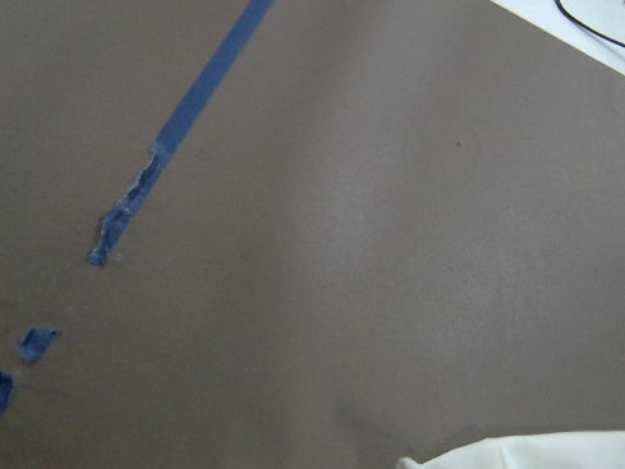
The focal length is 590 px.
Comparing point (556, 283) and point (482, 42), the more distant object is point (482, 42).
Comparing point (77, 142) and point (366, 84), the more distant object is point (366, 84).
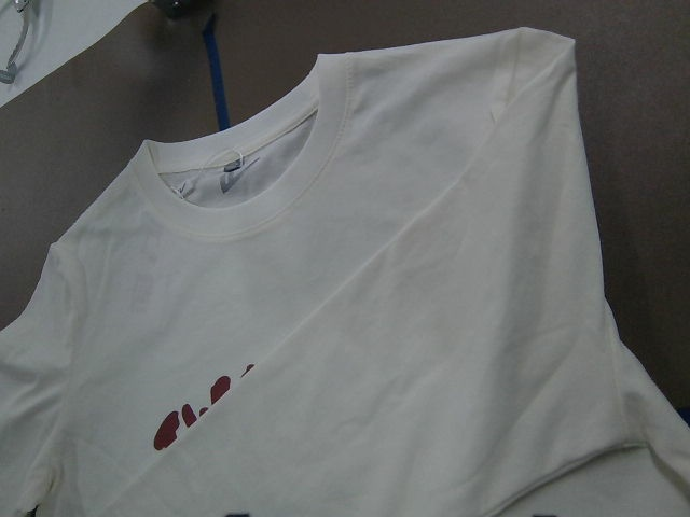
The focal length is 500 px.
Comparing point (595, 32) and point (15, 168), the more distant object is point (15, 168).
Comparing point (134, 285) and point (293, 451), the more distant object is point (134, 285).
